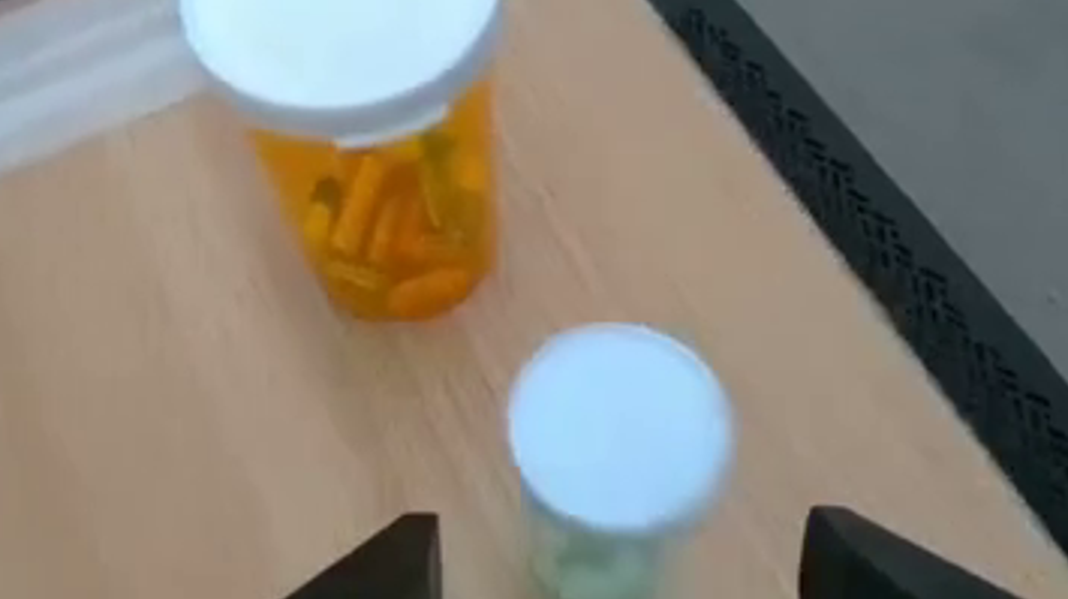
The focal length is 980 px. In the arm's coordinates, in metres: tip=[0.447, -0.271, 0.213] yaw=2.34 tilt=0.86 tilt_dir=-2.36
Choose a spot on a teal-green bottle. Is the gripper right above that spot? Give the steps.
Teal-green bottle: at (609, 480)
Where the gripper would land: (634, 548)
Gap right in the picture ≈ -0.003 m
Gap up in the picture ≈ 0.007 m
Picture right, in the arm's axes = (cos(yaw), sin(yaw)) = (cos(2.34), sin(2.34)) = (-0.696, 0.718)
Picture up, in the arm's axes = (-sin(yaw), cos(yaw)) = (-0.718, -0.696)
Move = gap right · picture right + gap up · picture up = -0.003 · (-0.696, 0.718) + 0.007 · (-0.718, -0.696) = (-0.003, -0.007) m
New position = tip + move = (0.447, -0.271) + (-0.003, -0.007) = (0.444, -0.278) m
Length of the move = √((-0.003)² + (-0.007)²) = 0.008 m
Lined up (within 0.02 m)? 0.008 < 0.02, so yes
